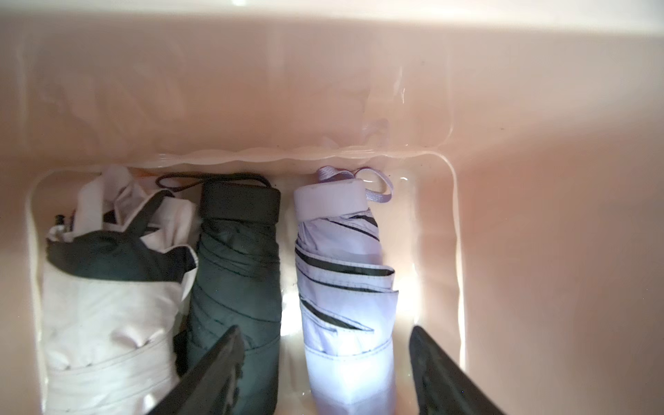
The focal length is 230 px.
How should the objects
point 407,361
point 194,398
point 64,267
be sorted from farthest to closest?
1. point 407,361
2. point 64,267
3. point 194,398

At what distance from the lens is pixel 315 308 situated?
0.155 metres

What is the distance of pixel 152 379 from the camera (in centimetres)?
12.3

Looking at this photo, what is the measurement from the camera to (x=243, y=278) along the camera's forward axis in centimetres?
14.9

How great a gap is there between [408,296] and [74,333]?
210 mm

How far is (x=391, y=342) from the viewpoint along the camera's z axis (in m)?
0.162

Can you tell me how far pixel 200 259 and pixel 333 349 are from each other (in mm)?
103

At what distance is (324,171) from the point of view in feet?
0.569

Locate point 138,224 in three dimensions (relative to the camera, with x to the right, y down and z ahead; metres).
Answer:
(-0.099, 0.009, 0.124)

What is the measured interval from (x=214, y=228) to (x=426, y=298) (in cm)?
17.8

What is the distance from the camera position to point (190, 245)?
163mm

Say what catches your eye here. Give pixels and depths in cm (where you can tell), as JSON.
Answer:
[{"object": "storage box", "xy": [324, 90]}, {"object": "lilac umbrella", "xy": [341, 274], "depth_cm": 15.2}]

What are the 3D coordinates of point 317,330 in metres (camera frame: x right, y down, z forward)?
(-0.005, 0.077, 0.155)

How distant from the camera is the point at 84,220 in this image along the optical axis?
116mm

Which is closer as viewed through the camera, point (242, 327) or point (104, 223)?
point (104, 223)

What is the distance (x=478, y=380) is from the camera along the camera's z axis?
0.586 feet

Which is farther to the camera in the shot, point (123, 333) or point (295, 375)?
point (295, 375)

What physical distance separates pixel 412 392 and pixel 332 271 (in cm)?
13.3
